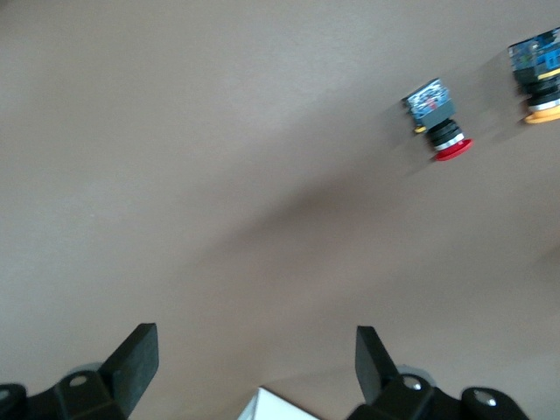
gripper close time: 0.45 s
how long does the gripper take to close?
0.45 s
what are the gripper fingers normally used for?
grabbing and holding things
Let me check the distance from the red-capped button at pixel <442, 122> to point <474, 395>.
30.5 cm
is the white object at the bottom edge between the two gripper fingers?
yes, it's between them at the bottom edge.
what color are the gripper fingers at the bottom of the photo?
black
